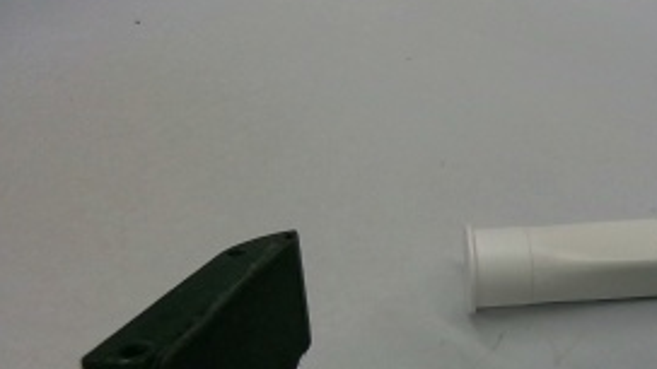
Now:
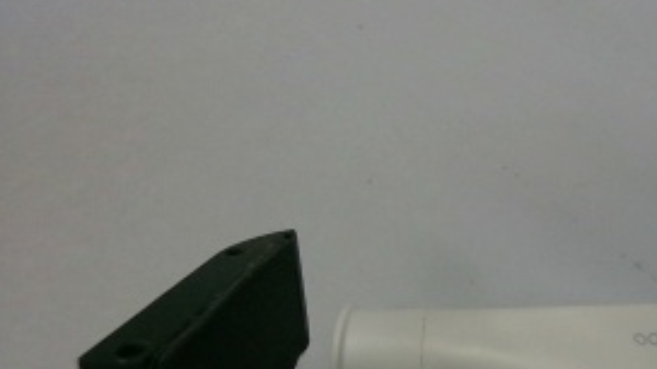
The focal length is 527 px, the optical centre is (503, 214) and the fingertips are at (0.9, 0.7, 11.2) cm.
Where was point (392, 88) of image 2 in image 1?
[444, 100]
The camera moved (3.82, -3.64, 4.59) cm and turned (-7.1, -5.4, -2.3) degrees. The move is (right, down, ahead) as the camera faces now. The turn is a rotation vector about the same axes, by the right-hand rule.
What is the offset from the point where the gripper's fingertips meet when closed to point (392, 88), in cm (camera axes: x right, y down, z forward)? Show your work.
Match in image 1: (444, 100)
Lens distortion: small
Without the rotation = (444, 100) rotated by (7.1, 5.4, 2.3) degrees = (499, 29)
Shift in x = 499 - 392 = 107 px
Pixels from centre = 499 - 503 = -4 px
Depth = (focal length * move right - pixels from centre * move ahead) / shift = (527 * 3.82 - (-4) * 4.59) / 107 = (2013.14 - (-18.36)) / 107 = 2031.5 / 107 = 19.0 cm
Right of the camera = (x - centre x) * depth / focal length = (392 - 503) * 19.0 / 527 = -4.0 cm
Down from the camera = (y - centre y) * depth / focal length = (88 - 214) * 19.0 / 527 = -4.5 cm
From the fingertips = (right, down, depth) - fingertips = (-4.0, -4.5, 19.0) - (0.9, 0.7, 11.2) = (-4.9, -5.2, 7.8) cm
If I closed now, would that point be between the fingertips? no
